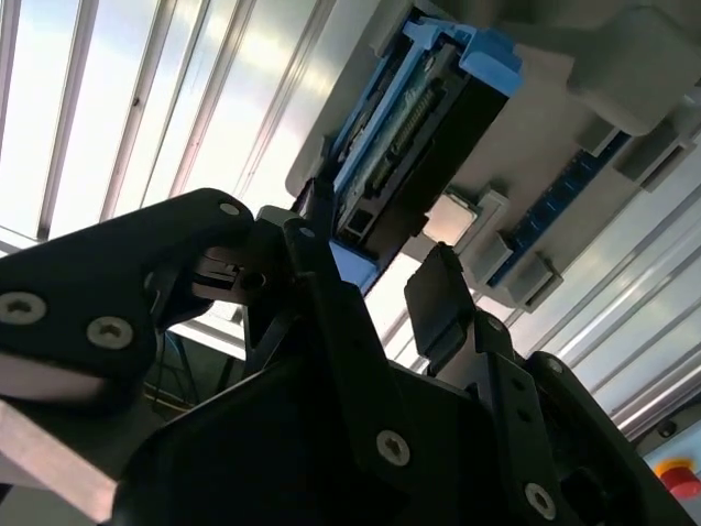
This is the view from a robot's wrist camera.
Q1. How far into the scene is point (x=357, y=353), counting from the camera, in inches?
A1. About 3.1in

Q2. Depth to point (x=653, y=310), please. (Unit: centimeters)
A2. About 35.5cm

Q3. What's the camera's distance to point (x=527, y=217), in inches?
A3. About 11.8in

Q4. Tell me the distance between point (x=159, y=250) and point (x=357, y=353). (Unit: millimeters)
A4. About 42mm

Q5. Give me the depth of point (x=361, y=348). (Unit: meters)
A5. About 0.081m

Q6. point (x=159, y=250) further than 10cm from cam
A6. No

